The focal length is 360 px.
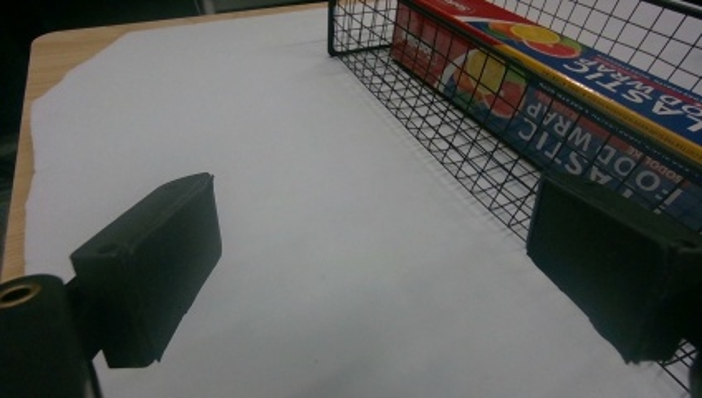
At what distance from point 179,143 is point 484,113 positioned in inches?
8.05

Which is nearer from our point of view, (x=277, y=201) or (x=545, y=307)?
(x=545, y=307)

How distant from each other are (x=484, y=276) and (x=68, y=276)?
7.21 inches

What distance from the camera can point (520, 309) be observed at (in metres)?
0.157

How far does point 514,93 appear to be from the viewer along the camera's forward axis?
0.225 metres

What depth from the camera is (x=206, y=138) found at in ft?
0.747

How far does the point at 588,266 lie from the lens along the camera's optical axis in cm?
7.8

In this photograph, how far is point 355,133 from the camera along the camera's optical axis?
24.5cm

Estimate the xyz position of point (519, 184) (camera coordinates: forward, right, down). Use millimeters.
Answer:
(218, 102, -9)

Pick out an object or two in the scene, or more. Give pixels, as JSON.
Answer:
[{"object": "box", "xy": [580, 92]}]

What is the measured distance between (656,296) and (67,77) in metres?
0.354

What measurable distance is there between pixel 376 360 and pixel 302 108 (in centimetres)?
18.4

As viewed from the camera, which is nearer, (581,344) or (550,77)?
(581,344)

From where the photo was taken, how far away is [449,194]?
207mm

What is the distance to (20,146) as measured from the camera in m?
0.213

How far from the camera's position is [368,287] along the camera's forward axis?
0.521 ft

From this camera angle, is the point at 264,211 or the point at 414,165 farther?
the point at 414,165

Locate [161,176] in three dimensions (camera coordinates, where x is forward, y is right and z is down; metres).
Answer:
(0.200, -0.106, -0.013)
